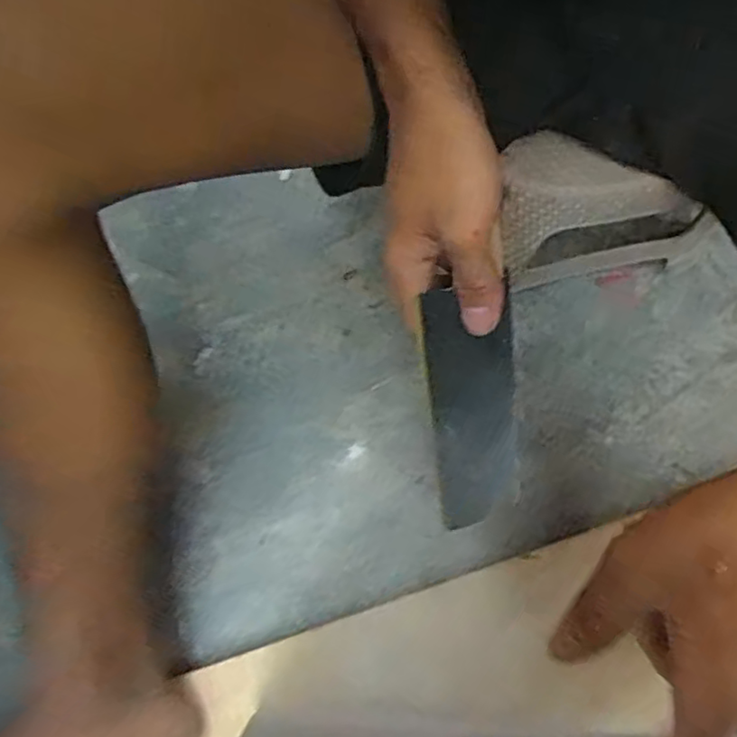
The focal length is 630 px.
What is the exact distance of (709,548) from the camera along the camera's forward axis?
23.3 cm

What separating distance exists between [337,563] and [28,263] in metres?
0.34

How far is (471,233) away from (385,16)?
11.5 centimetres

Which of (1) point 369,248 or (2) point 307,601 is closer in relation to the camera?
(2) point 307,601

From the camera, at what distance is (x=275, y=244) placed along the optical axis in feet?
2.14

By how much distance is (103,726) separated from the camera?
42.6cm

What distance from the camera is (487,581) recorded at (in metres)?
0.52

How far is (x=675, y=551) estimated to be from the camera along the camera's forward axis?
243 millimetres

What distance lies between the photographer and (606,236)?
0.64 metres

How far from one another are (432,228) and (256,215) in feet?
1.24

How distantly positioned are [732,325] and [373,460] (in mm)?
369

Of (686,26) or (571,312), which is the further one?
(571,312)

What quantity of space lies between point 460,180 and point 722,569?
0.643 feet

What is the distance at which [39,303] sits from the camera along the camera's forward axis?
44.5 cm

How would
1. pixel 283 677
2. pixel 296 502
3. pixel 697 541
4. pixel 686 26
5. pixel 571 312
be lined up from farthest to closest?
pixel 571 312
pixel 296 502
pixel 283 677
pixel 686 26
pixel 697 541

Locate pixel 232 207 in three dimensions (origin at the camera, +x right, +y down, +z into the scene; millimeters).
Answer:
(-140, -166, 652)

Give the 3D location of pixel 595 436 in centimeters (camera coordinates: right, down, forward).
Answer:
(20.8, 6.3, 58.2)

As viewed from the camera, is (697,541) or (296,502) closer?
(697,541)

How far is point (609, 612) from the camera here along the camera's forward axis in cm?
26.6

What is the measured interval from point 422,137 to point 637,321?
394mm

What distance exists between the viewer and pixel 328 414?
23.22 inches

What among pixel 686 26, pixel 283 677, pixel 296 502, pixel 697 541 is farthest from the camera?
pixel 296 502

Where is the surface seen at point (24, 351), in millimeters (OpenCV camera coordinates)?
(-274, -13, 506)
